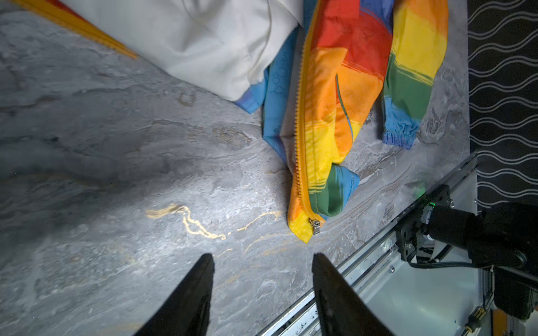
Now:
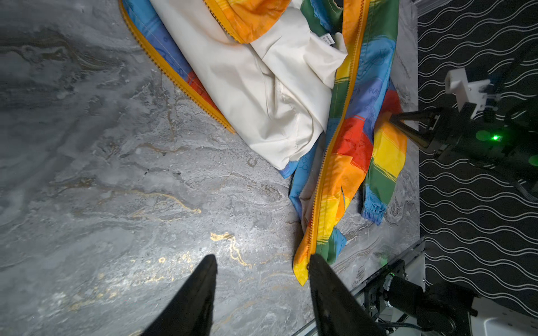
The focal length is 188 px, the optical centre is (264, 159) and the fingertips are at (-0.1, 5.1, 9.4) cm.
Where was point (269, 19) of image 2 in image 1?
out of view
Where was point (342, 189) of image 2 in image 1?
[343, 110]
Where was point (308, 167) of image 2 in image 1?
[285, 88]
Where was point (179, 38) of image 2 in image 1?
out of view
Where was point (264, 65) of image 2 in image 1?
out of view
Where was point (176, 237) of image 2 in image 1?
[87, 227]
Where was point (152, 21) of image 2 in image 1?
out of view
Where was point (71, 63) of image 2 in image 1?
out of view
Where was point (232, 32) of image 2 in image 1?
out of view
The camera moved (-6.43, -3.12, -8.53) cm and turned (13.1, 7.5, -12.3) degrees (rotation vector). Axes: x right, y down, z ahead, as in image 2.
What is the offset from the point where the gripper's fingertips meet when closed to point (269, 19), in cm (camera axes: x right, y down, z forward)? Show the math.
Match in image 1: out of view, so can't triangulate
Depth ≈ 19.6 cm
Right of the camera ≈ 0.5 cm
Down from the camera ≈ -13.6 cm
Offset = (right, down, depth) - fingertips = (0.5, -13.6, 19.6) - (-0.1, 5.1, 9.4) = (0.6, -18.7, 10.2) cm
If I closed now, would that point be between the fingertips? no
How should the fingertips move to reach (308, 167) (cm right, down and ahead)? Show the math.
Match in image 1: (285, 88)
Lens distortion: small
Corrected for the turn = (285, 88) rotated by (-13.1, -7.5, 12.3) degrees = (269, 137)
Disparity in x = 269 - 308 = -39 px
Pixels from centre = 269 - 264 = 5 px
Depth = (focal length * move right - pixels from centre * move ahead) / disparity = (188 * (-6.43) - 5 * (-8.53)) / (-39) = (-1208.84 - (-42.65)) / (-39) = -1166.19 / (-39) = 29.9 cm
Right of the camera = (x - centre x) * depth / focal length = (308 - 264) * 29.9 / 188 = 7.0 cm
Down from the camera = (y - centre y) * depth / focal length = (167 - 159) * 29.9 / 188 = 1.3 cm
Offset = (right, down, depth) - fingertips = (7.0, 1.3, 29.9) - (-0.1, 5.1, 9.4) = (7.1, -3.8, 20.5) cm
If I closed now, would that point be between the fingertips? no
